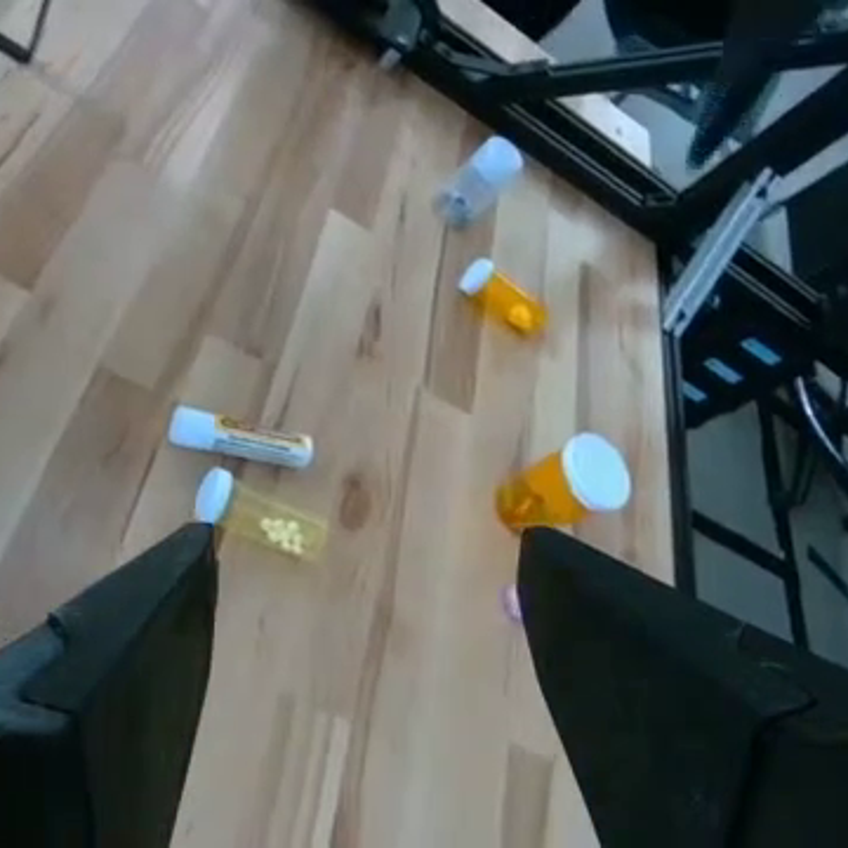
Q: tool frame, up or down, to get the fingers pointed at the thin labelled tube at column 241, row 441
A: Down.
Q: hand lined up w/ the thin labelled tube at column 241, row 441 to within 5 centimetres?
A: no
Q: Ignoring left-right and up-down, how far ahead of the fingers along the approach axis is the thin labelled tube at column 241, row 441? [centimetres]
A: 26.0 centimetres forward.
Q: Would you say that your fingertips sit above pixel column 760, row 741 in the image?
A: Yes.
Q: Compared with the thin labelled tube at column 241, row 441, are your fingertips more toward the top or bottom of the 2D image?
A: Bottom.
